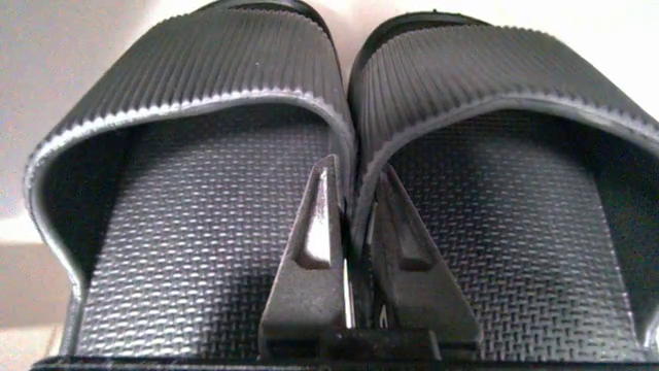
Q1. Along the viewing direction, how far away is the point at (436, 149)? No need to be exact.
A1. about 0.22 m

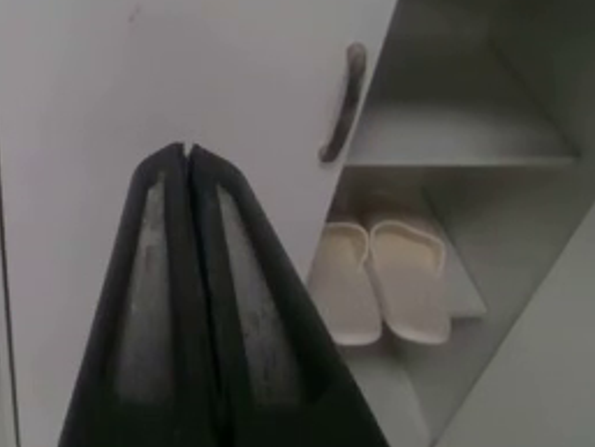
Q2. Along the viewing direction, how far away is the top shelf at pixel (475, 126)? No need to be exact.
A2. about 0.69 m

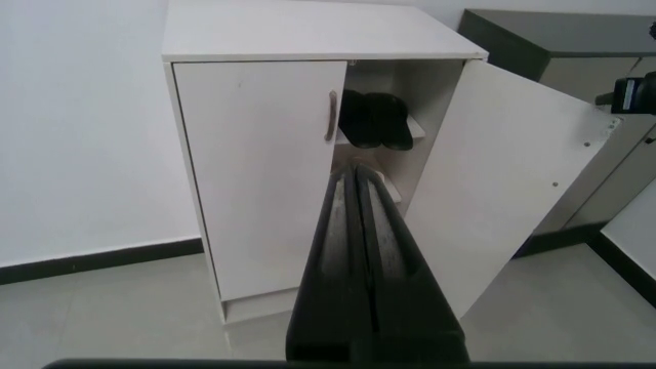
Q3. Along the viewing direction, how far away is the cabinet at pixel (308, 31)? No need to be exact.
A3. about 0.50 m

